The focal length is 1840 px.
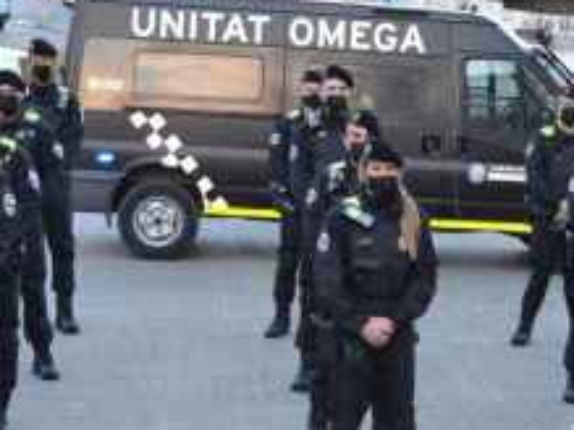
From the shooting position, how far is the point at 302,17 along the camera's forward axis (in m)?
16.2

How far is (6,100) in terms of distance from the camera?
430 inches

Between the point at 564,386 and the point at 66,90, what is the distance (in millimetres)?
5020

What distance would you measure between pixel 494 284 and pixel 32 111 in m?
5.10

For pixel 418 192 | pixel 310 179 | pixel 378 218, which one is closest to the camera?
pixel 378 218

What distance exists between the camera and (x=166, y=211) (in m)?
16.2

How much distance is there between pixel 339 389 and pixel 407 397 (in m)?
0.29

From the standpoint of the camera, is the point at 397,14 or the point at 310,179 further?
the point at 397,14

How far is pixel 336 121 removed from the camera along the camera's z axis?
38.2ft

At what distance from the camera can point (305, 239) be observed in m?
11.3

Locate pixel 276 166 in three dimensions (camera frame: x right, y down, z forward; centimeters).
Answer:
(-7, -33, 1238)

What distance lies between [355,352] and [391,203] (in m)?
0.66

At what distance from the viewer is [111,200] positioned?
1618 cm

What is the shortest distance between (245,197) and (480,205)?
2041 millimetres

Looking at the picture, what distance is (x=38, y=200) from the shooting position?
11105 millimetres

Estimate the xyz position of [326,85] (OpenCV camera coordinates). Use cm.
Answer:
(25, -83, 1180)

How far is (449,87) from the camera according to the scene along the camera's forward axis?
1609 cm

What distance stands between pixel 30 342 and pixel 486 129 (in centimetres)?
590

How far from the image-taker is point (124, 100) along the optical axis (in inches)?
635

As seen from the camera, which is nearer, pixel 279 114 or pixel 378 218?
pixel 378 218

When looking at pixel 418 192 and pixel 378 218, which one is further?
pixel 418 192

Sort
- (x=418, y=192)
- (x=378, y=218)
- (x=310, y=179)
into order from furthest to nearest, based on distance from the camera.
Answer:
(x=418, y=192) > (x=310, y=179) > (x=378, y=218)

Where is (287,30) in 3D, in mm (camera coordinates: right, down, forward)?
(-1, -1621, 16163)
